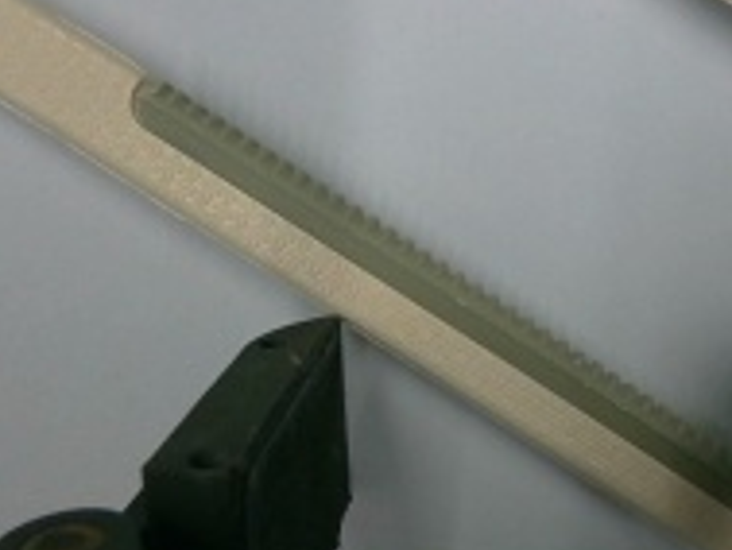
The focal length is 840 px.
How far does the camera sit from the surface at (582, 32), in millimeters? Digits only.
104
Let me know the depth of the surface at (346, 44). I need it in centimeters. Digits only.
10.9
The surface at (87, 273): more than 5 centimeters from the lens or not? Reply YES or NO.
YES
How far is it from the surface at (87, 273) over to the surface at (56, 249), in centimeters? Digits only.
0.5
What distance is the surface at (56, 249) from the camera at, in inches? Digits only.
4.5
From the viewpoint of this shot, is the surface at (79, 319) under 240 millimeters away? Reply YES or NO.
YES
